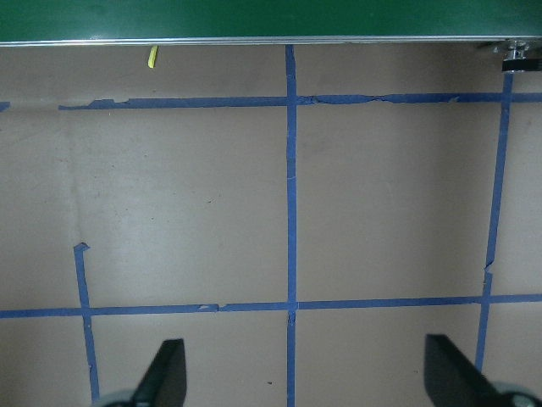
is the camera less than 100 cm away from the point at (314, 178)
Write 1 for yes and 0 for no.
1
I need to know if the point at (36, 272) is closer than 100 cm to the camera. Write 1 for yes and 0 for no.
1
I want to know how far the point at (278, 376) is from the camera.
50.1 cm from the camera.
